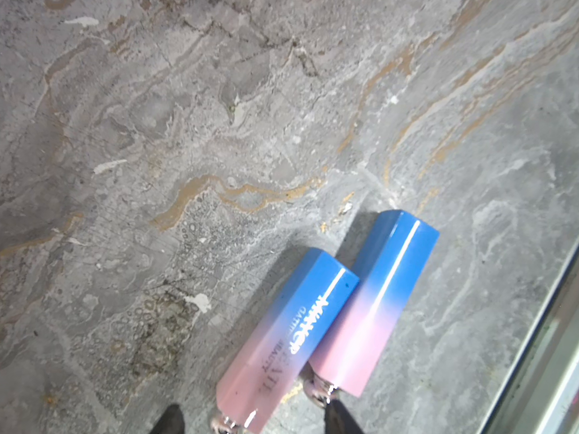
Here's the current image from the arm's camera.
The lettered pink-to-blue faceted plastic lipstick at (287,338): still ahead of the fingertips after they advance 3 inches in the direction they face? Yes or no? No
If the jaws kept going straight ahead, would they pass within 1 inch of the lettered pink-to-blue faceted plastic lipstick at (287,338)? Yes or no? Yes
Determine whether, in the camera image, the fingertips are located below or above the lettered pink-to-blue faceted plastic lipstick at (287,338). Below
